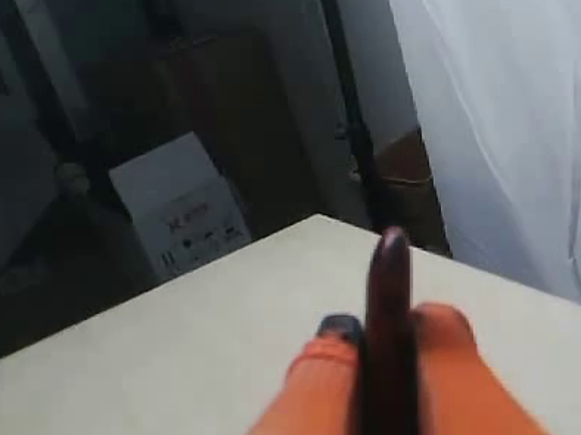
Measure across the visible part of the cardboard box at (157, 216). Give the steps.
Actual size ~ 29.2 cm
Opposite edges: (108, 240), (227, 184)
Apparent size = sqrt((227 - 108)**2 + (240 - 184)**2) = 132 px
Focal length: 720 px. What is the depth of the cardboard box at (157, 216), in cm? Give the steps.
Depth = focal length * actual size / apparent size = 720 * 29.2 / 132 = 159.3 cm
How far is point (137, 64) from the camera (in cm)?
171.3
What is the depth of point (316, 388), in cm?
9.1
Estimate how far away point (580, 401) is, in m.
0.407
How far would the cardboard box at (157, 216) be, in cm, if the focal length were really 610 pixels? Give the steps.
Depth = focal length * actual size / apparent size = 610 * 29.2 / 132 = 134.9 cm
